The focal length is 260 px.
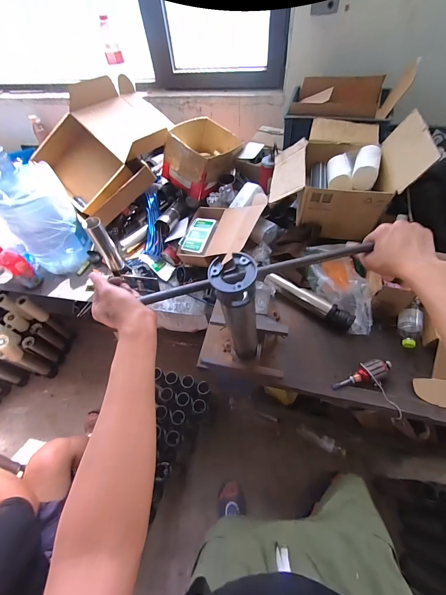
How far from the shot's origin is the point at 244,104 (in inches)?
56.08

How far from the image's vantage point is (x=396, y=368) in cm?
80.1

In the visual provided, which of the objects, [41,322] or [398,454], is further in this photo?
[41,322]

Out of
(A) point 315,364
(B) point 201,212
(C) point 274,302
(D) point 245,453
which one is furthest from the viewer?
(D) point 245,453

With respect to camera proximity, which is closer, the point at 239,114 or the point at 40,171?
the point at 40,171

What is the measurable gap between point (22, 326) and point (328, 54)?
2089 millimetres

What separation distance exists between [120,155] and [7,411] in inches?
60.81

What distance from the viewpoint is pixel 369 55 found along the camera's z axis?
1.25 m

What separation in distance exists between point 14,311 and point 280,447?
61.67 inches

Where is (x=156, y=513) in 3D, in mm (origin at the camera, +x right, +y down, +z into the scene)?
(-306, 991, 1213)

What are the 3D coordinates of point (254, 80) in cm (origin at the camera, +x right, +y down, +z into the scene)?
(16.6, -115.0, 140.0)

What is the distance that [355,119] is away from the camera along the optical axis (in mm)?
1015

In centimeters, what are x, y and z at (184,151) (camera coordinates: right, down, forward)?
(-16.4, -61.5, 111.6)

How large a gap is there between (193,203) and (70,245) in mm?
600

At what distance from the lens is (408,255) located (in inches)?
15.18

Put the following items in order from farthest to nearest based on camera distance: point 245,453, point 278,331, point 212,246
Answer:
point 245,453 > point 212,246 > point 278,331

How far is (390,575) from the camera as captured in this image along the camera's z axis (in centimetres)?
46.2

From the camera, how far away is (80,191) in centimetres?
138.1

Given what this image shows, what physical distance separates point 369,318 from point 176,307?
0.70 m

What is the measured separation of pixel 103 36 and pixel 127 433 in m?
1.79

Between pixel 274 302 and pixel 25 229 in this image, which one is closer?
pixel 274 302

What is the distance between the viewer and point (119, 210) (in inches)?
45.45

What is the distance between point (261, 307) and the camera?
2.486ft
